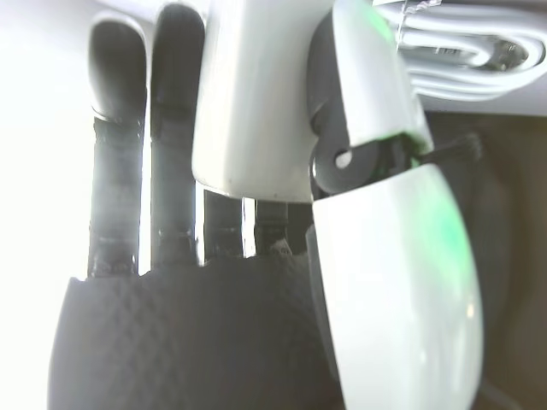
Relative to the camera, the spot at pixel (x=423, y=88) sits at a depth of 0.196m.
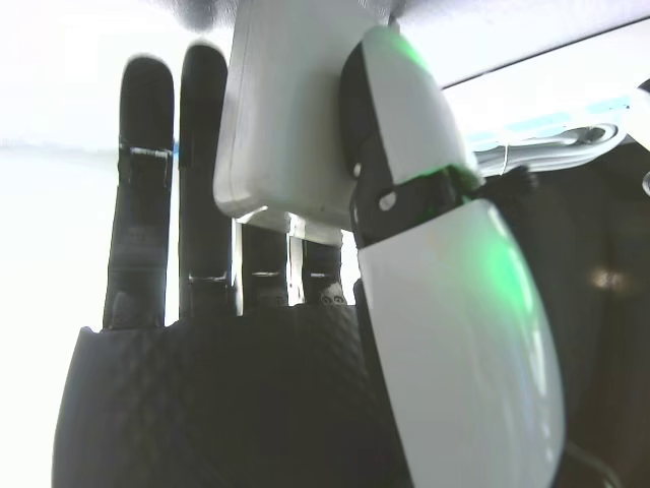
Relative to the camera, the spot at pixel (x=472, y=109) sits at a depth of 0.202m.
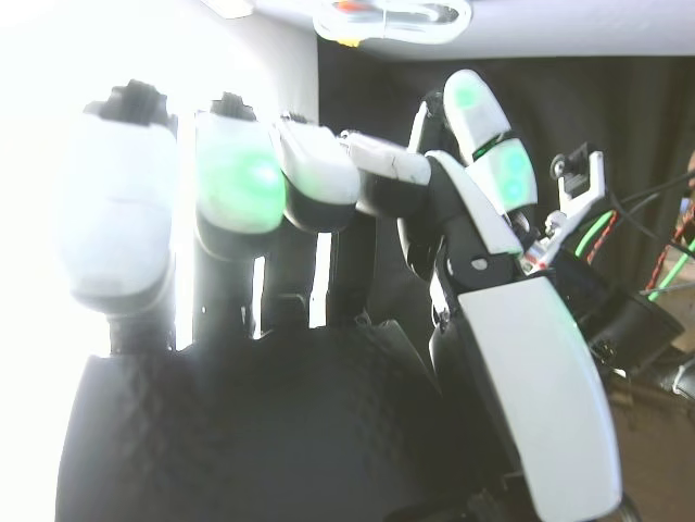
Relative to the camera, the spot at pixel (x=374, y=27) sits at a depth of 0.409m.
